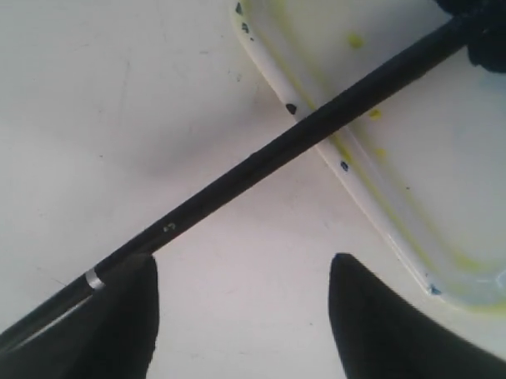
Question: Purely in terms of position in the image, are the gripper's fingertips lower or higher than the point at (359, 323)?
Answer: The gripper's fingertips are higher in the image.

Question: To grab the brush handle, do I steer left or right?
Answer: Right for the brush handle.

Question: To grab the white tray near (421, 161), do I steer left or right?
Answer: Right for the white tray.

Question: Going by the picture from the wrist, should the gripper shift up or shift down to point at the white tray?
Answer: Head up to aim at the white tray.

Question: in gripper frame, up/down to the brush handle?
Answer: 2.1 inches up.

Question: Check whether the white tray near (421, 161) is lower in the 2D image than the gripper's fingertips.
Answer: No.

